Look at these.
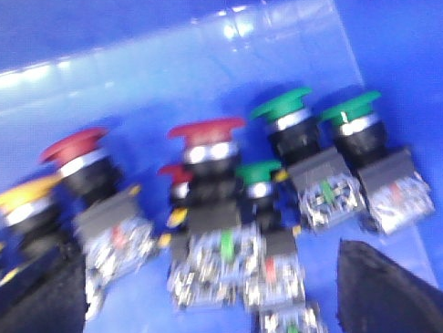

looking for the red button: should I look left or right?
left

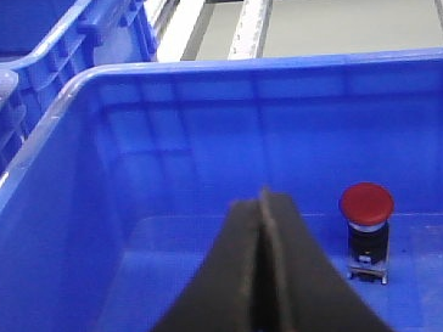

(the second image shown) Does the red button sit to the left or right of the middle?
right

